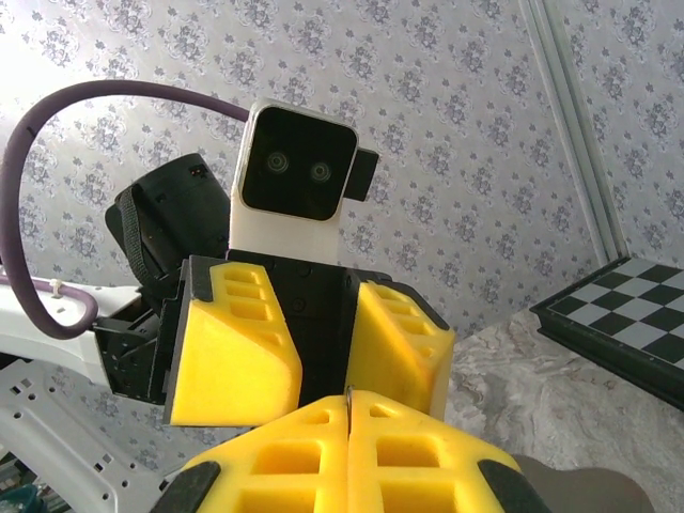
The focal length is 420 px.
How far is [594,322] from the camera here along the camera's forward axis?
54.5cm

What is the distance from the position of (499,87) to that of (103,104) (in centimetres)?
63.3

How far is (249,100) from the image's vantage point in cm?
65.2

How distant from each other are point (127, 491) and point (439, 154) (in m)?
0.630

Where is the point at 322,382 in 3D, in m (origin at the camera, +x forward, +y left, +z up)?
(0.181, 0.009, -0.054)

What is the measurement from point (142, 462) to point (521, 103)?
920 mm

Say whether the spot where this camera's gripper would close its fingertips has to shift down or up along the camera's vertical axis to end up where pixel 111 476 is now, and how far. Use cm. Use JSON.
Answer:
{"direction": "down", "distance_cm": 17.5}

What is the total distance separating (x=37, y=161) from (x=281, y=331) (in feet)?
2.299

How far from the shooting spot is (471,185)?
0.729 meters

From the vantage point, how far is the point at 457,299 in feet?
2.519

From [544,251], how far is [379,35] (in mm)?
480

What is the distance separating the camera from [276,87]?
65.4 cm

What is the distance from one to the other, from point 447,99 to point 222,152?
378 mm

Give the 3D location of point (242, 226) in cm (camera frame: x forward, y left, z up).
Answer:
(17.5, 4.3, 1.3)

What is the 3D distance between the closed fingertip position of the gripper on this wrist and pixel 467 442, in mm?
32

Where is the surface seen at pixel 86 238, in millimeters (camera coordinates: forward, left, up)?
(656, 408, 29)

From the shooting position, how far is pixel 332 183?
175mm

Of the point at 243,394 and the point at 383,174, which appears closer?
the point at 243,394

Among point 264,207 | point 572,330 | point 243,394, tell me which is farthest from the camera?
point 572,330

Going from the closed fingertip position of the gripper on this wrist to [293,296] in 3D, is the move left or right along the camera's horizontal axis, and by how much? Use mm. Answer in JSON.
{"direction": "left", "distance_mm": 22}

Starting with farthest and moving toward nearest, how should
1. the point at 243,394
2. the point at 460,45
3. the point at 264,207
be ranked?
1. the point at 460,45
2. the point at 264,207
3. the point at 243,394

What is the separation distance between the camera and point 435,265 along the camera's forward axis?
74.8 centimetres

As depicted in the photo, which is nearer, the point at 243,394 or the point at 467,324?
the point at 243,394

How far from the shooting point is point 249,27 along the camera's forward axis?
0.632 metres

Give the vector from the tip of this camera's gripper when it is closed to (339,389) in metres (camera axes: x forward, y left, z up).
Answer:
(0.075, 0.003, -0.018)

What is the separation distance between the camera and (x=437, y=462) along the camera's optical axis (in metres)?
0.069
